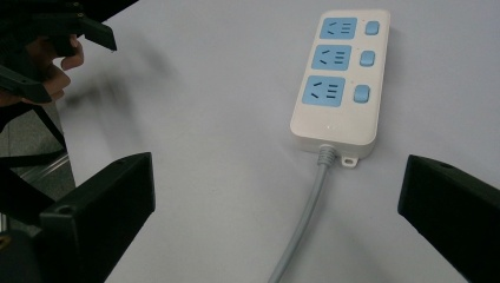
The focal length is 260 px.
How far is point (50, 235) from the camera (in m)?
0.056
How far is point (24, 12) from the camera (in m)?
0.262
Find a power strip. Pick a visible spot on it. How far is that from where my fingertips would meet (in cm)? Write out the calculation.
Where the fingertips would meet: pixel (269, 156), depth ≈ 11.2 cm
Power strip: pixel (337, 105), depth ≈ 22.3 cm
Ahead = object depth - fingertip depth = 22.3 - 11.2 = 11.1 cm
Right of the fingertips ≈ 6.8 cm
Down from the fingertips ≈ -3.8 cm
Total distance = √(ahead² + right² + down²) = √(11.1² + 6.8² + (-3.8)²) = 13.6 cm
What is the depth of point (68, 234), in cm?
5.6
